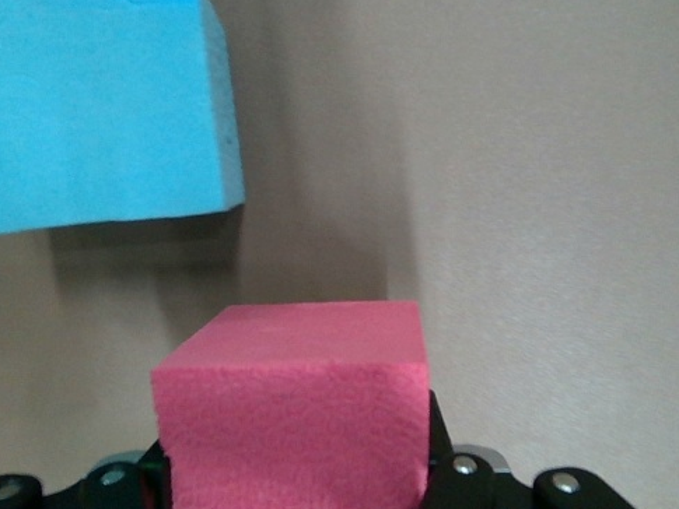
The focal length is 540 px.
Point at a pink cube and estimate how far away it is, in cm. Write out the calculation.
Position in the image: (294, 404)
Edges: (158, 426), (427, 426)
Size in the image = 427 - 158 = 269 px
Physical size ≈ 5.7 cm
Depth = focal length · physical size / size in the image = 540 · 5.7 / 269 = 11.4 cm
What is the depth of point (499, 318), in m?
0.19
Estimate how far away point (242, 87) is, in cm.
18.8
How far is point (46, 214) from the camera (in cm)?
12.8
